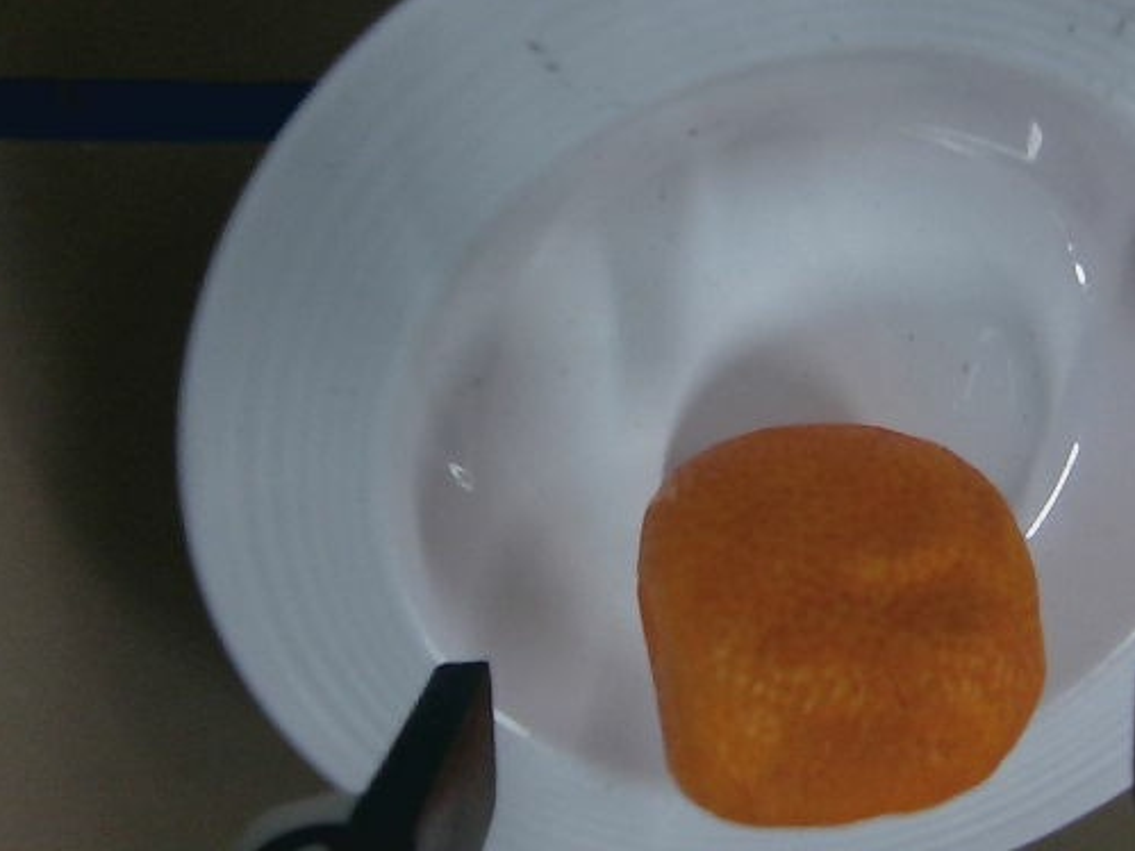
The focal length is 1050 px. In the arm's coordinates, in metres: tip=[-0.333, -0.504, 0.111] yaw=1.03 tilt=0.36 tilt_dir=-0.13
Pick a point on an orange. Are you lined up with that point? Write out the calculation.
Orange: at (840, 590)
Where the gripper would land: (760, 542)
Gap right in the picture ≈ 0.014 m
Gap up in the picture ≈ -0.007 m
Picture right, in the arm's axes = (cos(yaw), sin(yaw)) = (cos(1.03), sin(1.03)) = (0.515, 0.857)
Picture up, in the arm's axes = (-sin(yaw), cos(yaw)) = (-0.857, 0.515)
Move = gap right × picture right + gap up × picture up = 0.014 × (0.515, 0.857) + (-0.007) × (-0.857, 0.515) = (0.013, 0.008) m
Target = tip + move = (-0.333, -0.504) + (0.013, 0.008) = (-0.320, -0.496) m
Distance to move = √(0.013² + 0.008²) = 0.015 m
Lined up (within 0.02 m)? 0.015 < 0.02, so yes
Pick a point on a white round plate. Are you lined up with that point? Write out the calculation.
White round plate: at (931, 133)
Where the gripper would land: (760, 542)
Gap right in the picture ≈ 0.039 m
Gap up in the picture ≈ 0.065 m
Picture right, in the arm's axes = (cos(yaw), sin(yaw)) = (cos(1.03), sin(1.03)) = (0.515, 0.857)
Picture up, in the arm's axes = (-sin(yaw), cos(yaw)) = (-0.857, 0.515)
Move = gap right × picture right + gap up × picture up = 0.039 × (0.515, 0.857) + 0.065 × (-0.857, 0.515) = (-0.036, 0.067) m
Target = tip + move = (-0.333, -0.504) + (-0.036, 0.067) = (-0.369, -0.437) m
Distance to move = √((-0.036)² + 0.067²) = 0.076 m
Lined up (within 0.02 m)? 0.076 ≥ 0.02, so no
